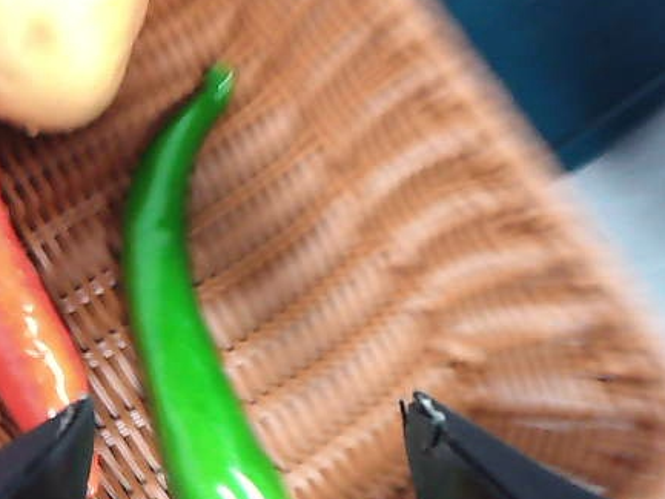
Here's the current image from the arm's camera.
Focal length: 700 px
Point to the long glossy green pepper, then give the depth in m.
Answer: (x=195, y=367), 0.203 m
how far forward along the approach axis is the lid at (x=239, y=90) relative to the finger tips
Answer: not in frame
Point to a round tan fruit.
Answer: (x=42, y=8)
